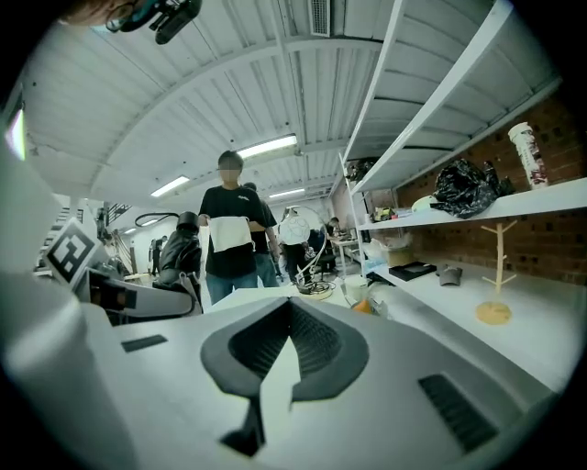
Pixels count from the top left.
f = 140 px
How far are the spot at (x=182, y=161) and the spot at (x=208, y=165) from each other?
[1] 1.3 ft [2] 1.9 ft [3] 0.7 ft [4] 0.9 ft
2
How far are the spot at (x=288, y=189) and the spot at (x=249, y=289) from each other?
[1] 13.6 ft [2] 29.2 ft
1
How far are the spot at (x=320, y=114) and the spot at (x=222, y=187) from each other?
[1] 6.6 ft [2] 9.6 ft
1
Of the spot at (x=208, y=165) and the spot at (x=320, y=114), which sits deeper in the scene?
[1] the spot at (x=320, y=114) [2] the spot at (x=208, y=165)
2
